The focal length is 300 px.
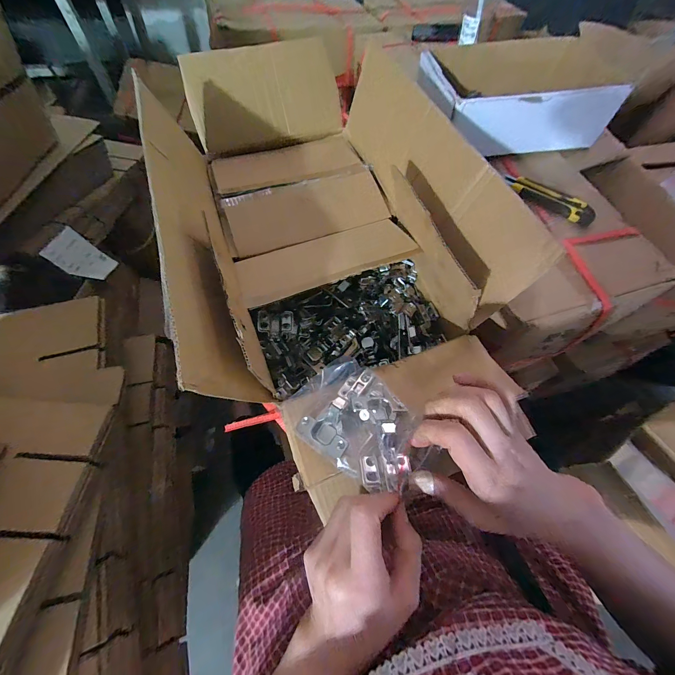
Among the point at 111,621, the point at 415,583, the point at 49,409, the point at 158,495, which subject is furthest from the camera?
the point at 158,495

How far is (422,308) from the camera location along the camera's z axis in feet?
1.698

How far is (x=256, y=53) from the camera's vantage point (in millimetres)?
539

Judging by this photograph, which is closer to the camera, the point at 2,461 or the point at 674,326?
the point at 2,461

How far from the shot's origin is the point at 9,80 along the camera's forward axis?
0.582 metres

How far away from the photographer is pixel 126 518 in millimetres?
382

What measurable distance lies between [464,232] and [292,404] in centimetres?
31.4

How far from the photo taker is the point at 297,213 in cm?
51.7

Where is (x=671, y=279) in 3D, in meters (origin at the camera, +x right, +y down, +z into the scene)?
(0.513, -0.089, 0.465)

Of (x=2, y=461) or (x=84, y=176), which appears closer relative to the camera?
(x=2, y=461)

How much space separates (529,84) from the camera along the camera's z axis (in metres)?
0.653

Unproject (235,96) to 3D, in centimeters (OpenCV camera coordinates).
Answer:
(-18.5, -43.7, 54.8)

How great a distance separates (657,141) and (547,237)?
88.6 cm

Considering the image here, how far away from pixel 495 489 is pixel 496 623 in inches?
4.50

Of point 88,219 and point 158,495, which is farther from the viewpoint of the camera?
point 88,219

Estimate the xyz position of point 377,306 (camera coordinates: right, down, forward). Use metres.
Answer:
(0.068, -0.052, 0.507)

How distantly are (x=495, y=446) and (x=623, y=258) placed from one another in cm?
49.6

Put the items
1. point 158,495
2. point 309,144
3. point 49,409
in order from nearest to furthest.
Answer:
point 49,409, point 158,495, point 309,144

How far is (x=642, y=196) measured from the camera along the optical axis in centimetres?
56.0

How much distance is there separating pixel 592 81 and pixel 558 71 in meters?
0.069

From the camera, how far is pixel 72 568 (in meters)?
0.301

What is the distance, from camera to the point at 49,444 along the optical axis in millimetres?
357

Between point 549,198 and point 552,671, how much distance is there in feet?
2.029
